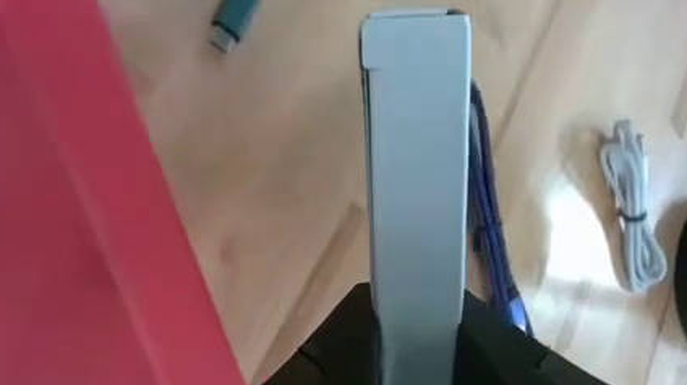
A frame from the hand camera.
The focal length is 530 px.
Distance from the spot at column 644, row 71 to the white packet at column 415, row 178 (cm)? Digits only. 35
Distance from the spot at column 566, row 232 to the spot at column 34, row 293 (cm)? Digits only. 27
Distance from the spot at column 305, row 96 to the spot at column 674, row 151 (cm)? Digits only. 31
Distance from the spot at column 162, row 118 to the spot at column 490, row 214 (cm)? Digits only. 15
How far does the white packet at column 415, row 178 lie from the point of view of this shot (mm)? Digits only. 78
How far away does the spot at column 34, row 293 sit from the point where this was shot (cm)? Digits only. 16
